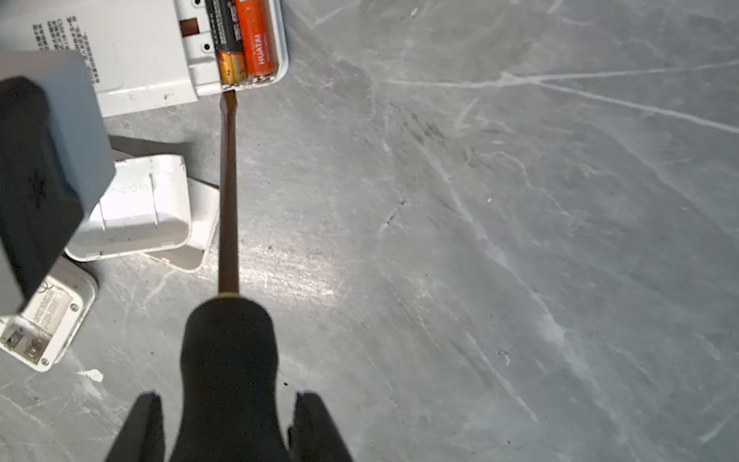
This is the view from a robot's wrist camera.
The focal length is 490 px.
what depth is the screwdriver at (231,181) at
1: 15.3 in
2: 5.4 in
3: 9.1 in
2
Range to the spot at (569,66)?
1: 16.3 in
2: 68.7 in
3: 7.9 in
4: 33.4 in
3
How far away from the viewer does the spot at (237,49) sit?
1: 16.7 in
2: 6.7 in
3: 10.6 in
2
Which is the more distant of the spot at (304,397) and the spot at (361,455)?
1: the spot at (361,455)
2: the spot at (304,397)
1
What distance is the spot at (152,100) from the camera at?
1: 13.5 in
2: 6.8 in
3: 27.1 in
2
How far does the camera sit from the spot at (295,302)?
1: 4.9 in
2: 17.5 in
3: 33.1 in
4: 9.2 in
4
